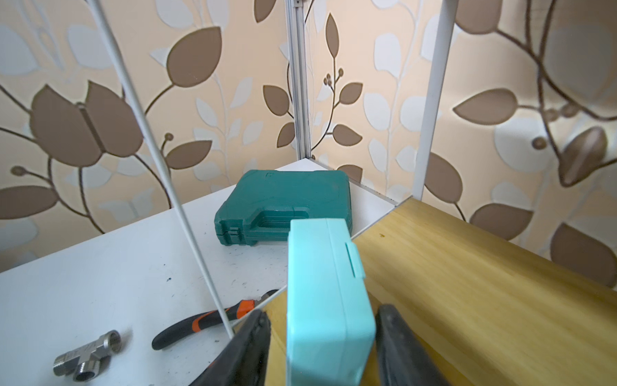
the spot at pixel 94,118 z-depth:
46.6 cm
the spot at pixel 475,361 distance from viewpoint:
12.0 cm
lens-to-mint square alarm clock at pixel 326,303 distance:
8.4 cm
